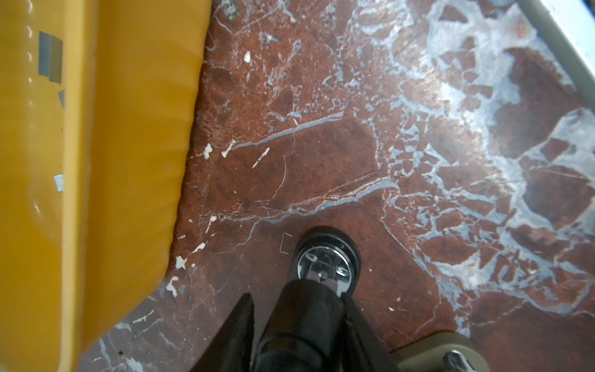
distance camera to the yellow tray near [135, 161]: 3.5 inches.
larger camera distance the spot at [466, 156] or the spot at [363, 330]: The spot at [466, 156].
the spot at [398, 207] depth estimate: 4.1 inches.
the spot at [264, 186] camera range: 4.8 inches.
